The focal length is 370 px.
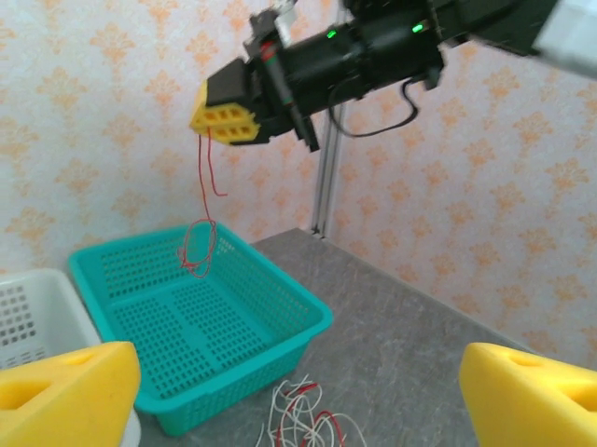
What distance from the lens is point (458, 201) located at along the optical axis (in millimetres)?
728

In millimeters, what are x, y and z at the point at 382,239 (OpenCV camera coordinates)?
(214, 37, 884)

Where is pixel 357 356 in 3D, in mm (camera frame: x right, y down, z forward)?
(100, 206, 571)

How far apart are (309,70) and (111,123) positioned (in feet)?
1.32

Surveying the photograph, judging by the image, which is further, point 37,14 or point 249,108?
point 37,14

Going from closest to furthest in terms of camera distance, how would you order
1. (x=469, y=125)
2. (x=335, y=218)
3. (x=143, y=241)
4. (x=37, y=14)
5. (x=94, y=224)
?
(x=37, y=14), (x=94, y=224), (x=143, y=241), (x=469, y=125), (x=335, y=218)

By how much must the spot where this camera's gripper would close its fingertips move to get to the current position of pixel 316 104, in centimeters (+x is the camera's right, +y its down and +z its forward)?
(1.7, -12.9, 19.5)

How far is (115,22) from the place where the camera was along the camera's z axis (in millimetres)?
505

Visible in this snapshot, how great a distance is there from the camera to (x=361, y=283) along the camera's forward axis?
75.3 cm

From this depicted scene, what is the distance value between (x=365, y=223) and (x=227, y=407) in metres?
0.57

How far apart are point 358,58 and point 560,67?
0.13 meters

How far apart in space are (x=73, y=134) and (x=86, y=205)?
111 millimetres

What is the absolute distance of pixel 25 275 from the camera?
50.7cm

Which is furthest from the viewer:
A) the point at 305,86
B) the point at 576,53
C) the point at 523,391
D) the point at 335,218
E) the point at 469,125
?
the point at 335,218

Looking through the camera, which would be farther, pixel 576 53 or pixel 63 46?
pixel 63 46

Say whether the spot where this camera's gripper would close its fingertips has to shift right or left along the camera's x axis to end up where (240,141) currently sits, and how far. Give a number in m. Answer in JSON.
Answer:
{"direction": "left", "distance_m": 0.047}

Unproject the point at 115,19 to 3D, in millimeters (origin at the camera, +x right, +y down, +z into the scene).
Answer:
(-248, -285, 504)

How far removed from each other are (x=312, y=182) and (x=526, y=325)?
0.56 meters

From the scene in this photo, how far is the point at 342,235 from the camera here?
97.3cm

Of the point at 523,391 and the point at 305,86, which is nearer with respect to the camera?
the point at 523,391

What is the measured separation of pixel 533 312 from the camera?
67.6cm

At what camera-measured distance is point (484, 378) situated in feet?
0.27

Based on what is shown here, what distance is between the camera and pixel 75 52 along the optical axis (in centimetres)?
48.6

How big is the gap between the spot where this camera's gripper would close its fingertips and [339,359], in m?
0.50

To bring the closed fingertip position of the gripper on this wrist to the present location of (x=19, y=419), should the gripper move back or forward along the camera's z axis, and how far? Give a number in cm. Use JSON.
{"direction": "back", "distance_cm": 3.5}

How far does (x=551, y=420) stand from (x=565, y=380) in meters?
0.01

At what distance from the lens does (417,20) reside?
25.5cm
